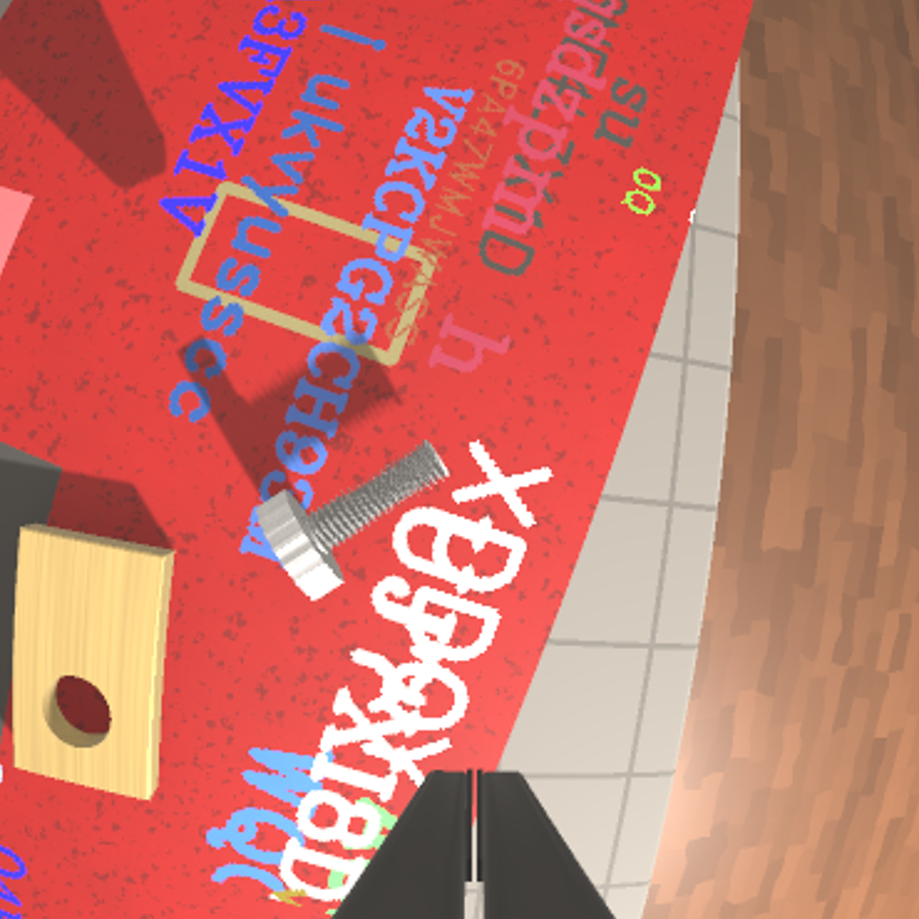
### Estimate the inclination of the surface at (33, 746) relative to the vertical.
about 90 deg

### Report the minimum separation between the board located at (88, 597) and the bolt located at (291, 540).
about 1.0 in

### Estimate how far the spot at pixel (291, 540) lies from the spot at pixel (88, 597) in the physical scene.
about 2.2 in

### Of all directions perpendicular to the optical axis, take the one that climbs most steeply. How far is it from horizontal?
about 8 deg

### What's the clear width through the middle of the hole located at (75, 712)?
about 0.7 in

